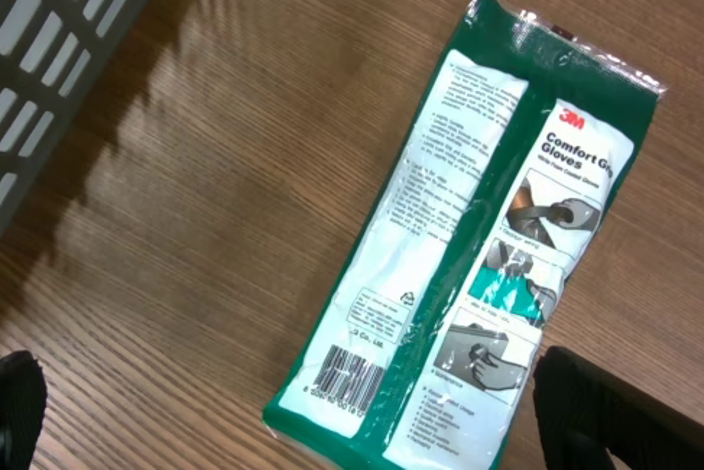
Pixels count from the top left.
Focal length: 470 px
Depth of the green package from the viewer (mm)? A rough figure will do. 270
Test: the barcode width greater than 71 mm? Yes or no? no
How far off is the barcode from whoever took this picture (mm)? A rough figure will do. 268
